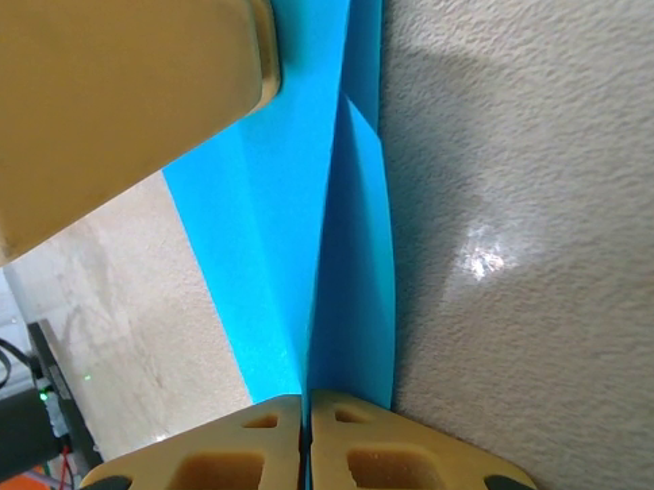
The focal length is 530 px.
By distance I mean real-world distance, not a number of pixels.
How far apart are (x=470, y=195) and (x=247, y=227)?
0.052 metres

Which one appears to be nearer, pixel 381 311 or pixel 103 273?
pixel 381 311

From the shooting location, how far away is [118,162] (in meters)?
0.060

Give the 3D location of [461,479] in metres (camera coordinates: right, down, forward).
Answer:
(0.016, 0.028, 0.065)

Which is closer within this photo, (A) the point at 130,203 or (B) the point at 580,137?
(B) the point at 580,137

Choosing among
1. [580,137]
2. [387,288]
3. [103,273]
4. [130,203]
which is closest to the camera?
[580,137]

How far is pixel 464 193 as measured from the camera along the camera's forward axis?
61mm

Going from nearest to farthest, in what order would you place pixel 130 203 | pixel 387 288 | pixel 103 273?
1. pixel 387 288
2. pixel 130 203
3. pixel 103 273

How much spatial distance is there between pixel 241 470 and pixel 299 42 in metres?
0.059

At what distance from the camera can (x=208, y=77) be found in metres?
0.062

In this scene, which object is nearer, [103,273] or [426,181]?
[426,181]

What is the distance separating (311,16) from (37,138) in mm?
36

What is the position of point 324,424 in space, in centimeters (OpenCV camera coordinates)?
(0.0, 2.6, 7.8)

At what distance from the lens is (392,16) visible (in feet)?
0.203

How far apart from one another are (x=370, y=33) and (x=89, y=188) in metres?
0.037

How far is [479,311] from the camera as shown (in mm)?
65

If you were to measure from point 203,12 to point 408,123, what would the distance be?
0.027m

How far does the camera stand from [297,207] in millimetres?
84

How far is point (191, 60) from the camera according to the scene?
6.0cm

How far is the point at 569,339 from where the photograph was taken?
5.6 centimetres

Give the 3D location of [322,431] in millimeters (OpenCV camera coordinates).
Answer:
(-1, 26, 76)

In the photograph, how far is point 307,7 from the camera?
6.7cm
